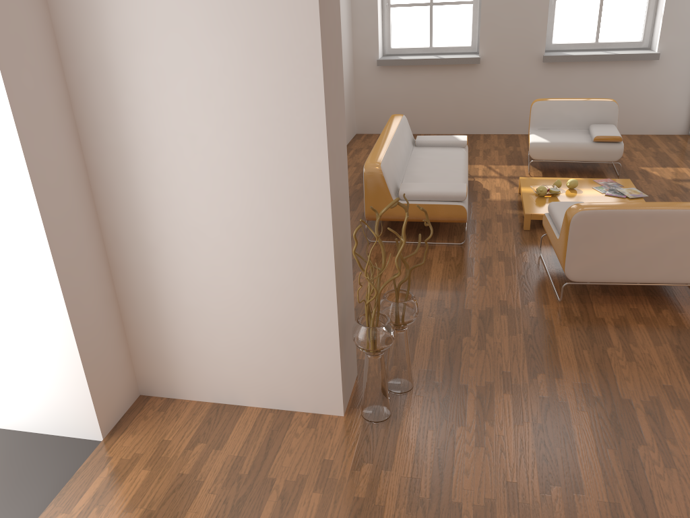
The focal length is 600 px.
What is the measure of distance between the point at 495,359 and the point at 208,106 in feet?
6.72

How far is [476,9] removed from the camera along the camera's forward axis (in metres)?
7.76

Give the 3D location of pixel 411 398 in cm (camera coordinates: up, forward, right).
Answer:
(-72, 307, 34)

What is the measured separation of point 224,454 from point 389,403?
813 millimetres

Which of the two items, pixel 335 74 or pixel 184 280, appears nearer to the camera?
pixel 335 74

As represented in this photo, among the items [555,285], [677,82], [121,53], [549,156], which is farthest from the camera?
[677,82]

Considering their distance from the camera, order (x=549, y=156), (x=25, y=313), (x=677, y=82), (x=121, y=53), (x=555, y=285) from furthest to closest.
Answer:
(x=677, y=82) > (x=549, y=156) > (x=555, y=285) > (x=25, y=313) > (x=121, y=53)

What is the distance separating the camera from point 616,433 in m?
2.77

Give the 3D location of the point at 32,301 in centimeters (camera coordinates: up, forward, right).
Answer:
(-18, 262, -137)

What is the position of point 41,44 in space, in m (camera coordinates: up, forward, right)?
(0.85, 2.37, -1.20)

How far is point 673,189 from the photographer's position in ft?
18.8

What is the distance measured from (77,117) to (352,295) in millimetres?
1499

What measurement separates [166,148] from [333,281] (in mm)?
918

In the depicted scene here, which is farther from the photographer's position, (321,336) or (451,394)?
(451,394)

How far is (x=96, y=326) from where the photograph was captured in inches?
110

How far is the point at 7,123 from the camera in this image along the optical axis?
7.42 ft

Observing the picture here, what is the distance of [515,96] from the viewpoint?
307 inches

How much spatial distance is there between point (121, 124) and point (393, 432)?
73.2 inches

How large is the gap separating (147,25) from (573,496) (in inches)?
100

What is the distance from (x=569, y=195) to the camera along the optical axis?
5267 millimetres

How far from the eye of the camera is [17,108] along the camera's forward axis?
2.27 meters

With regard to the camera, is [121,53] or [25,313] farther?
[25,313]

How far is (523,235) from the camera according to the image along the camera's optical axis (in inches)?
193
